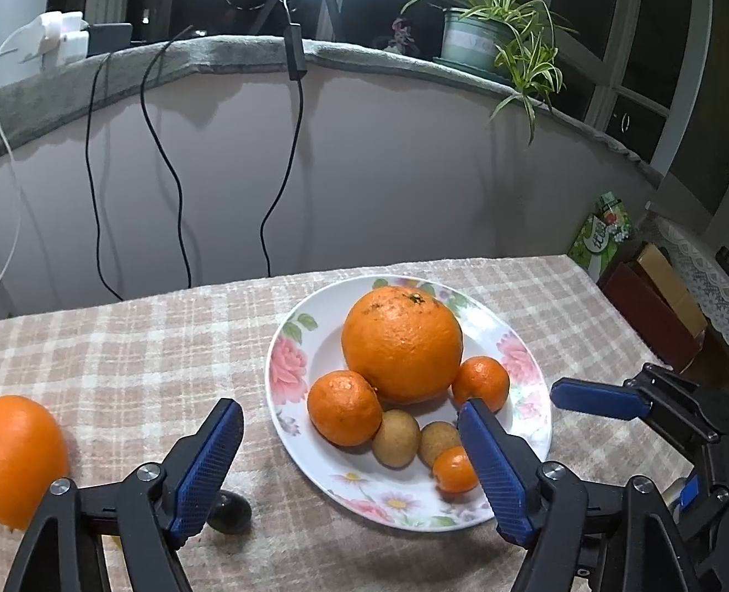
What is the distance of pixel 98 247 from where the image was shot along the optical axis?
12.76 inches

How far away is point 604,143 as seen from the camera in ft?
1.844

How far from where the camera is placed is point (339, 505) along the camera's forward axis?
0.156m

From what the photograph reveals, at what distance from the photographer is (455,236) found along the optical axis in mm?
597

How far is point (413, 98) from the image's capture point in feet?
1.284

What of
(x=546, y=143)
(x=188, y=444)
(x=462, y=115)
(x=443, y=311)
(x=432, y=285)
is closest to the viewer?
(x=188, y=444)

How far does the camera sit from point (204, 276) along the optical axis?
17.92 inches

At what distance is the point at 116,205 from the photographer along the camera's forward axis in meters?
0.328

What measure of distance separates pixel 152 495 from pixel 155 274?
0.440m

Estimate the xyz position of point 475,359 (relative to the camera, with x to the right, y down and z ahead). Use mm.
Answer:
(71, 40, 205)

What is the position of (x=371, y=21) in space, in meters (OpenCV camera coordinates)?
(0.035, -0.908, 0.845)

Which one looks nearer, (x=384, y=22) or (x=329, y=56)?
(x=329, y=56)

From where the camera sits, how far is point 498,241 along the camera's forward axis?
0.651 m

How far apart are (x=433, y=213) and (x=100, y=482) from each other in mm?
548

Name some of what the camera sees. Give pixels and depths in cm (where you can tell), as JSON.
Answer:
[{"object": "floral plate", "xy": [297, 387], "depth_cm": 18.1}, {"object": "loose orange", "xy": [16, 458]}, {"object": "potted plant", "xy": [501, 34]}]

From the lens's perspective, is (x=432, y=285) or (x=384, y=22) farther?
(x=384, y=22)

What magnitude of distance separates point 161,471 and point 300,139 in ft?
1.296

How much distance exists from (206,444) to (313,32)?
121.3 cm
